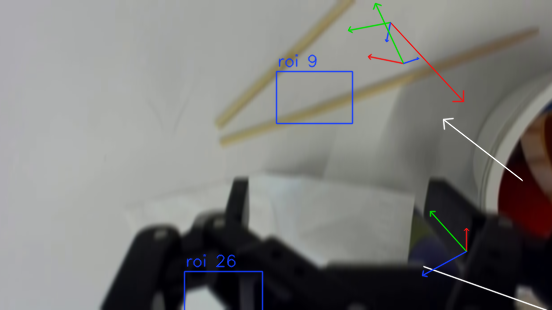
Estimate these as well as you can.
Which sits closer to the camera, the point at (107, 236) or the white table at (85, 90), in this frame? The white table at (85, 90).
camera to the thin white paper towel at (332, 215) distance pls 25.3 centimetres.
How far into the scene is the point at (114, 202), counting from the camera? 25.1 centimetres.
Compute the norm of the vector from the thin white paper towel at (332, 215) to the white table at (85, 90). 19.8 centimetres.
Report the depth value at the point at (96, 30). 21.1 centimetres.
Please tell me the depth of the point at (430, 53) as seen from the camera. 22.2 centimetres.
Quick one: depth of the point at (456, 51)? 22.2 centimetres.
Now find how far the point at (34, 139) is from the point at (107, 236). 8.9 centimetres.
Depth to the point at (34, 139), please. 23.3 centimetres.
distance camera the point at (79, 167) 24.1 centimetres.
